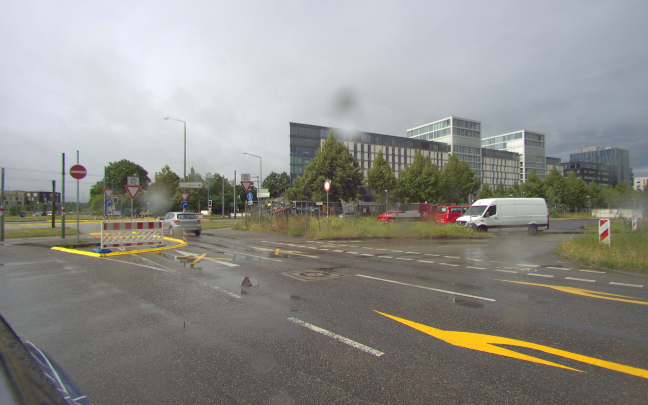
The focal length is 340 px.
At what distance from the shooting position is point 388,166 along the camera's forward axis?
61.0m

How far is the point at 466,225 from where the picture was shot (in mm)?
22617

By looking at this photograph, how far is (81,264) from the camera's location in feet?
31.3

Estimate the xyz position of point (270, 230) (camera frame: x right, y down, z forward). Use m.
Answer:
(-3.02, 1.76, 21.06)

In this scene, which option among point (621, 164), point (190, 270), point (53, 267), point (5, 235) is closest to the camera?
point (53, 267)

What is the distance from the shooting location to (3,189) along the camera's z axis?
1705cm

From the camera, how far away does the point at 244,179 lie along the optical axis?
2199 cm

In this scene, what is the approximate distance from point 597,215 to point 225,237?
83924 millimetres

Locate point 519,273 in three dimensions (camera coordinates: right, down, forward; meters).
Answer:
(13.75, 4.84, 23.11)

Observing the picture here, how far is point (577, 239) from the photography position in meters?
13.7

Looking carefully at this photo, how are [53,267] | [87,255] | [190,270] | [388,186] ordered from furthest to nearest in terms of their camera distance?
[388,186] > [190,270] > [87,255] > [53,267]

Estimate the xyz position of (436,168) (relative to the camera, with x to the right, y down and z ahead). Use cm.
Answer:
(2235, -607, 6424)

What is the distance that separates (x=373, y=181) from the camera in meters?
59.3

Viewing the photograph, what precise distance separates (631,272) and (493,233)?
1299 centimetres

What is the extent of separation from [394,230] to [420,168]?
4962 centimetres

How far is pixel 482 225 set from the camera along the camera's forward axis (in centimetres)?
2268

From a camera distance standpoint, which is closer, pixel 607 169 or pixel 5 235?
pixel 607 169

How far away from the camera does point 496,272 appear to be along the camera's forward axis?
22663 mm

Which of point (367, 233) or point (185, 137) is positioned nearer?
point (367, 233)

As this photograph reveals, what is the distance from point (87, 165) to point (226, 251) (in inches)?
284

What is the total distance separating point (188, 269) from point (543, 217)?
95.9 ft

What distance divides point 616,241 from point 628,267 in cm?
330
